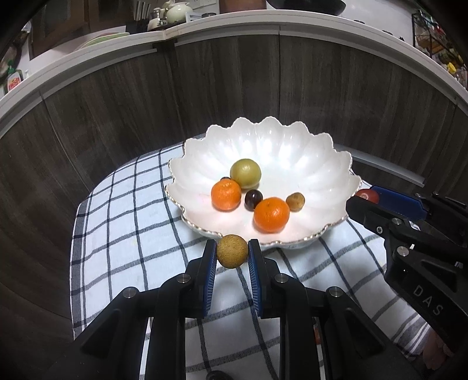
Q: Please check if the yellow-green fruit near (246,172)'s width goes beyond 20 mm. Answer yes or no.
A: Yes
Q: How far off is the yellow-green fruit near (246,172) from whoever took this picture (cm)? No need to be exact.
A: 26 cm
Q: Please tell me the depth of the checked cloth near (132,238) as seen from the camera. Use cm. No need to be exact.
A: 25 cm
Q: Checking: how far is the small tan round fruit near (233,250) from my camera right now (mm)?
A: 112 mm
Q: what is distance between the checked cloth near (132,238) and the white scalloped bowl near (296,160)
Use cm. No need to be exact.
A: 32 cm
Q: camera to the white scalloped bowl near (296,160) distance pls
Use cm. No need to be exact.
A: 33 cm
